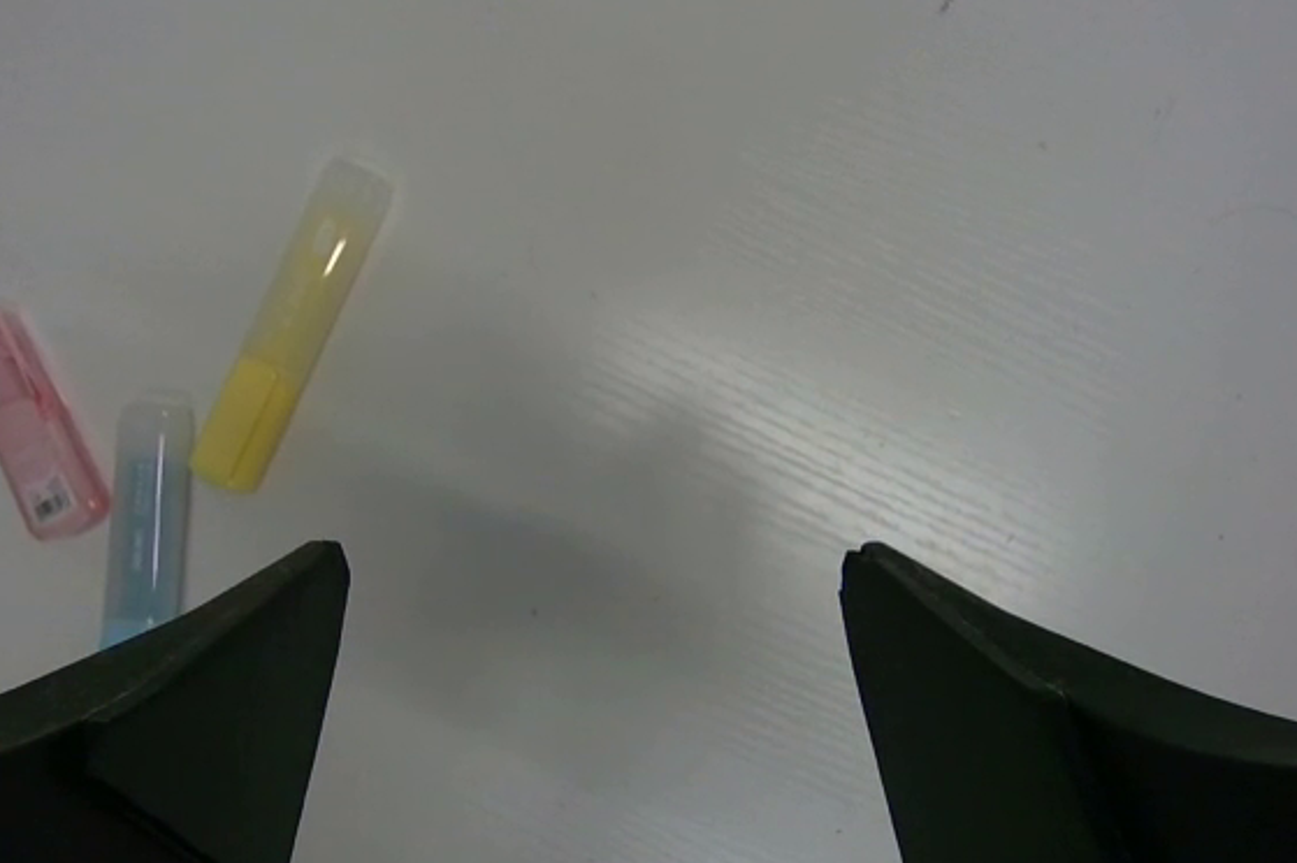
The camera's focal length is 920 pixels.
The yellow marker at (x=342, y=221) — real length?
11.5 cm.
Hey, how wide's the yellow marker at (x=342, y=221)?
2.3 cm.
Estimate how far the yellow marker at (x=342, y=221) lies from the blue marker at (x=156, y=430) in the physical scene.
9.5 cm.
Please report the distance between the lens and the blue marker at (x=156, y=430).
30.8 cm.
